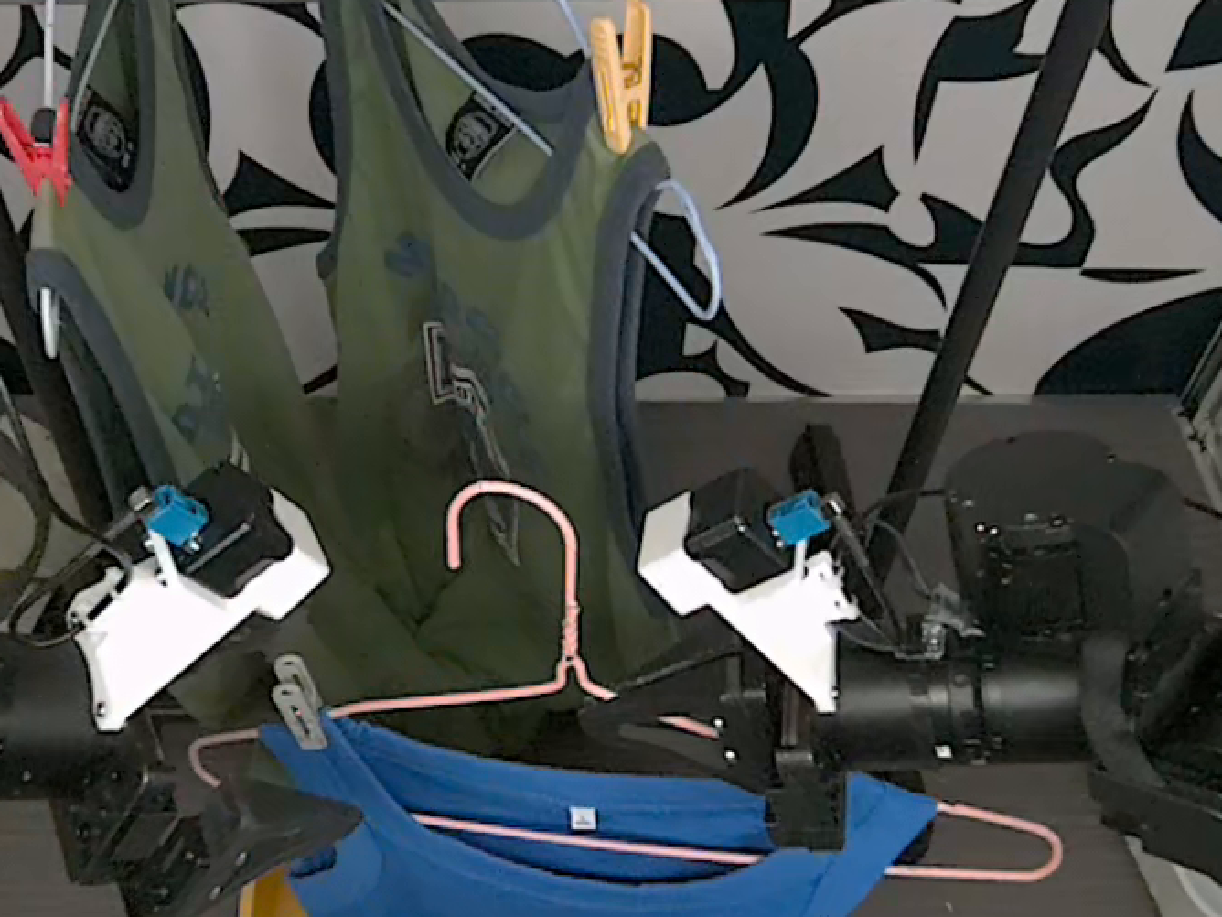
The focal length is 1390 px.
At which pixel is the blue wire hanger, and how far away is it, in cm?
(677, 237), 115.8 cm
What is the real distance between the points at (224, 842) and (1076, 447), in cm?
30.8
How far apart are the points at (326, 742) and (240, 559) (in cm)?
21.6
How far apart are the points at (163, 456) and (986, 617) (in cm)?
39.2
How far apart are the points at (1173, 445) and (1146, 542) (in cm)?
90.2
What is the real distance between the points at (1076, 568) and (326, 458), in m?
0.609
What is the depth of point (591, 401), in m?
0.716
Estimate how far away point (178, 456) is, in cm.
68.8
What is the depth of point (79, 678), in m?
0.464
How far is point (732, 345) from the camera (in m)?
1.236
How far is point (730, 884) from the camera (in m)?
0.628
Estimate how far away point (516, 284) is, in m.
0.715
